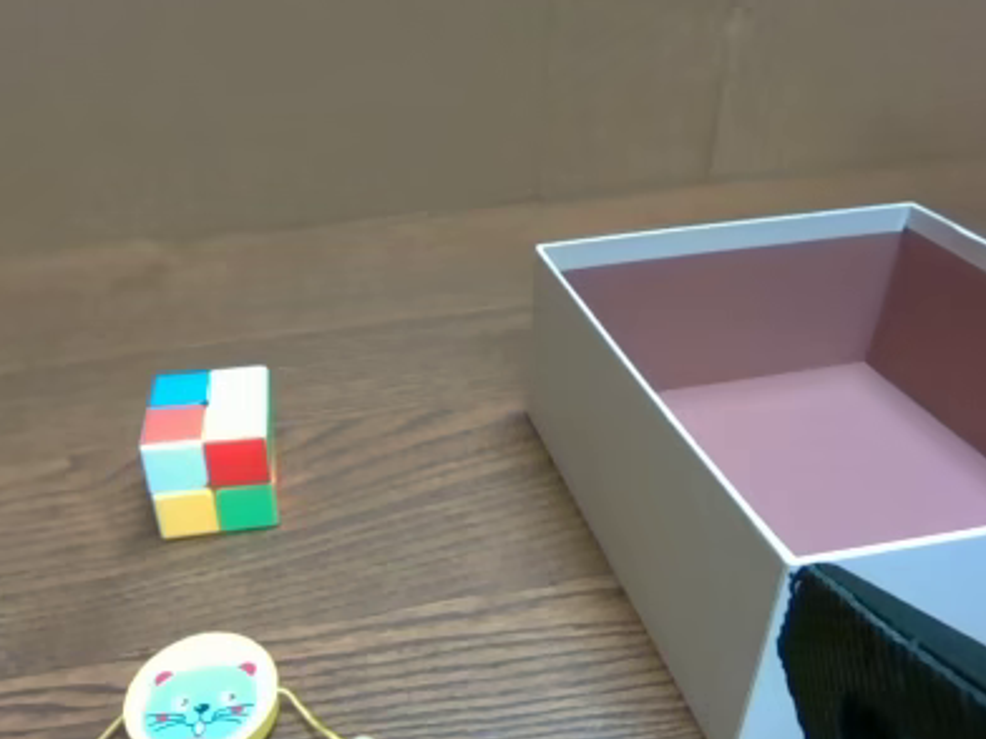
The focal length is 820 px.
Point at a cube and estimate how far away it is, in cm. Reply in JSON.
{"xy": [204, 426], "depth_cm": 32.2}
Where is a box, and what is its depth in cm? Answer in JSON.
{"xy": [831, 390], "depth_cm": 41.1}
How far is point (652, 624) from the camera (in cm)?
28.5
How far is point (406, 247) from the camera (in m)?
0.575
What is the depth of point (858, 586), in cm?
8.4
